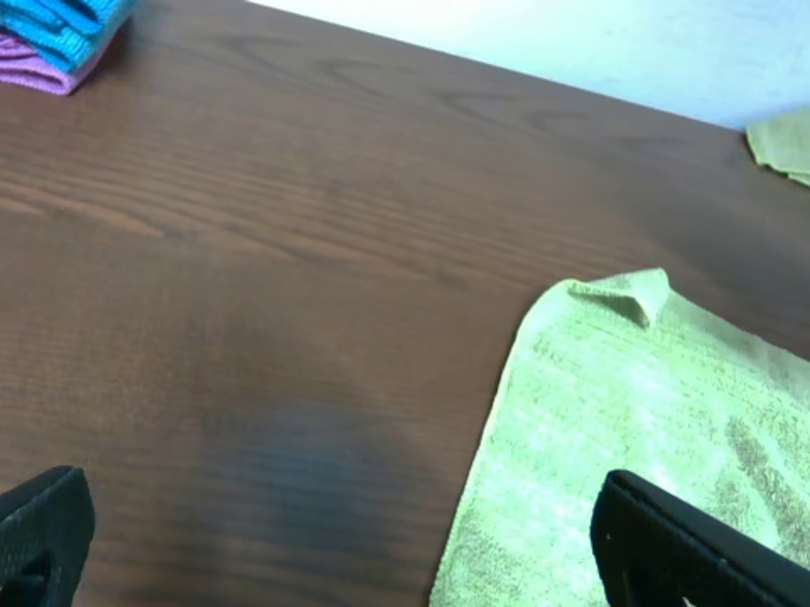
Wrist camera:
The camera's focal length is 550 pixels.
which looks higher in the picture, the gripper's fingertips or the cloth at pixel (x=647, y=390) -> the cloth at pixel (x=647, y=390)
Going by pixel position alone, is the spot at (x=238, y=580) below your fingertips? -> yes
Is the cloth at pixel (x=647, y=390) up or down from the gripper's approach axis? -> down
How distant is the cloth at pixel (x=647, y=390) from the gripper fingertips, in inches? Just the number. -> 11
